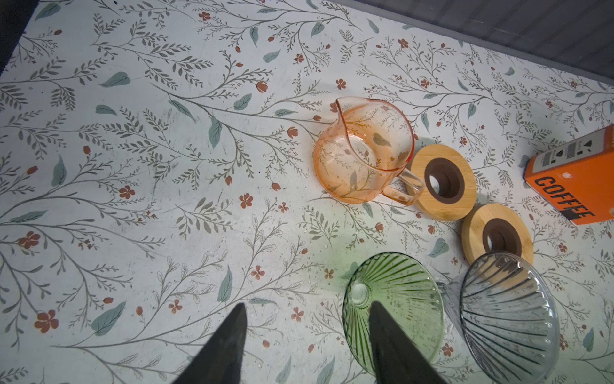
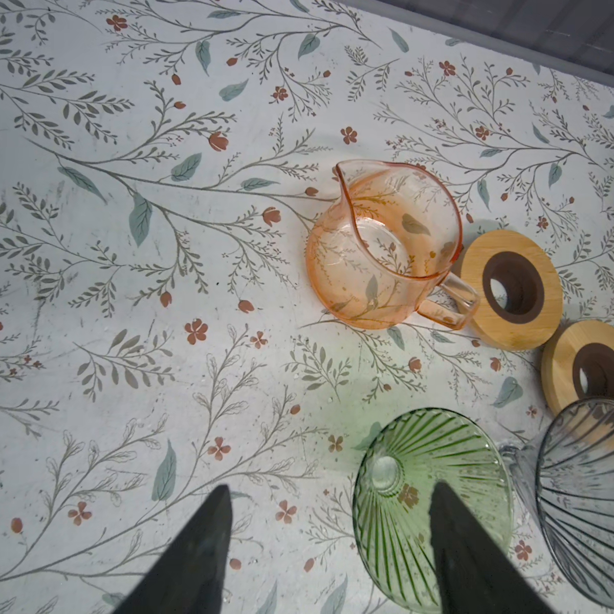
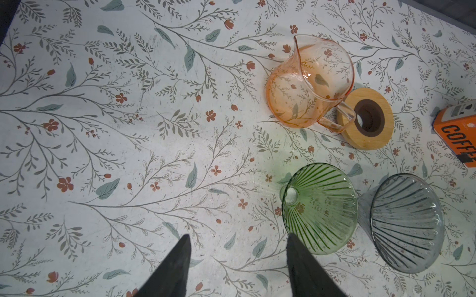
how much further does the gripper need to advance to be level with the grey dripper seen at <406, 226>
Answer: Approx. 99 millimetres.
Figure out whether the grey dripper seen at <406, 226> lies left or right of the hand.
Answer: Right.
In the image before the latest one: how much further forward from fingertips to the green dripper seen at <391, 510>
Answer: Approx. 92 millimetres.
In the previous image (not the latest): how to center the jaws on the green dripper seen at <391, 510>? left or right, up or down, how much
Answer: Right: 44 millimetres / down: 135 millimetres.
